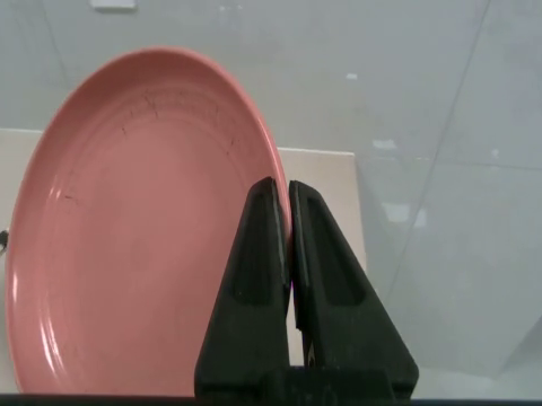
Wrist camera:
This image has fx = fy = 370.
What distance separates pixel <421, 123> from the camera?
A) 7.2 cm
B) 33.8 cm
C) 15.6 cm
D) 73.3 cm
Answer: D) 73.3 cm
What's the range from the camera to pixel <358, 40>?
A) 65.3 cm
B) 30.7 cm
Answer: A) 65.3 cm
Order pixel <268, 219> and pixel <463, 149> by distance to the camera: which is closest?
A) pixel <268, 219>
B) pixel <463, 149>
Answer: A) pixel <268, 219>
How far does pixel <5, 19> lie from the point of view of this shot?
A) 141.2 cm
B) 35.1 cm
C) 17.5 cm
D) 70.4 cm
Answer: D) 70.4 cm
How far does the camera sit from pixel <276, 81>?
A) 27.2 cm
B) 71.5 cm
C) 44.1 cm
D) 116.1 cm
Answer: B) 71.5 cm
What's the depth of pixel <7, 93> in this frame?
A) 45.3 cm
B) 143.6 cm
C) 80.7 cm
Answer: C) 80.7 cm
